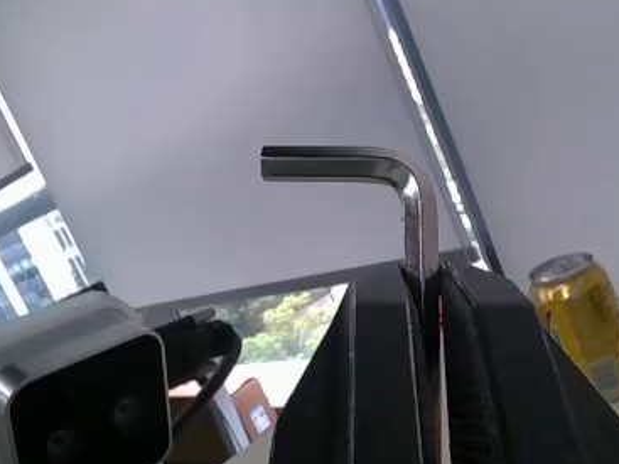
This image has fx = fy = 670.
Is the point at 14,434 more distant from the camera than 30cm? Return a boolean. Answer: false
Find the depth of the point at 532,307. Roughly is fine. Reply in plain English. Answer: Maybe 8cm.
Checking: how far is the loose hex key at 378,179 from my camera right now? Roughly is fine. Reply in plain English. Answer: 10cm from the camera.
what depth is the point at 533,405 at
Roughly is fine. Reply in plain English. Answer: It's 6cm away.
How far back from the lens is the point at 496,203? Roughly is fine. Reply in plain English. Answer: Close to 85cm.
the depth at the point at 63,385? Roughly is fine. Reply in plain English. Answer: It's roughly 15cm from the lens.
Which sits closer to the camera, the point at 157,331 or the point at 484,142, in this frame? Reply in plain English. Answer: The point at 157,331, by the look of it.
